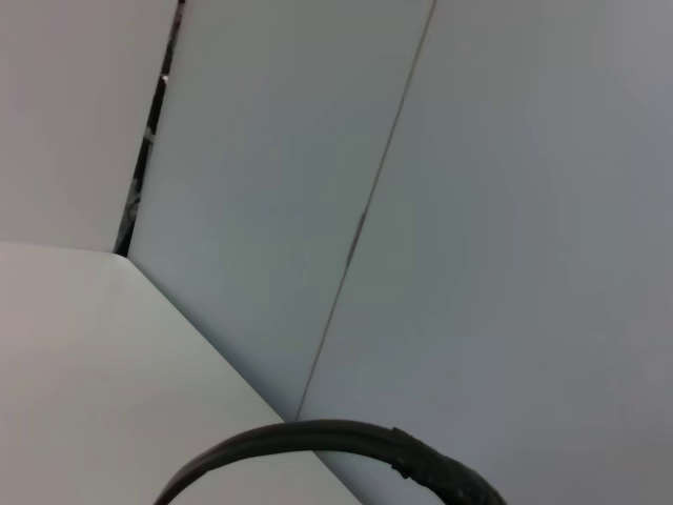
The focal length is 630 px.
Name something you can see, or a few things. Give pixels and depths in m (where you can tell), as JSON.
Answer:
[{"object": "wall", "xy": [505, 211], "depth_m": 0.442}, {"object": "handle", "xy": [337, 442]}]

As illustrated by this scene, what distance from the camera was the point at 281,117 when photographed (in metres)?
0.630

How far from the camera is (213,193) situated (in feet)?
2.343

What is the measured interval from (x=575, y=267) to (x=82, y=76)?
58.9 centimetres

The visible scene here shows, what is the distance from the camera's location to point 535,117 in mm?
429

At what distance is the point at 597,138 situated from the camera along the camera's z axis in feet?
1.302

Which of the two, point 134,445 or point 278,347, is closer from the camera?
point 134,445

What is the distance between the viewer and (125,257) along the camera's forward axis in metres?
0.874

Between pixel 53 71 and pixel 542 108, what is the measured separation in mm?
545

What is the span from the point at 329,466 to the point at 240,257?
236 mm

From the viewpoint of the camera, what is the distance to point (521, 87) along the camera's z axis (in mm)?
438

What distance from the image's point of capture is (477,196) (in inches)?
18.10

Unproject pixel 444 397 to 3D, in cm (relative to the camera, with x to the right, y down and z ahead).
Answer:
(7.5, 10.6, 47.5)

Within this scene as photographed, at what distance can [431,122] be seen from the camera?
1.618ft

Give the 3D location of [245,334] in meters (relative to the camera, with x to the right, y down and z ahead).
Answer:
(-0.101, 0.083, 0.660)

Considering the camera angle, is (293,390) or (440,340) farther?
(293,390)

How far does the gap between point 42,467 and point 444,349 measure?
28.5 centimetres

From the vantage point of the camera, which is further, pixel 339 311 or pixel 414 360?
pixel 339 311
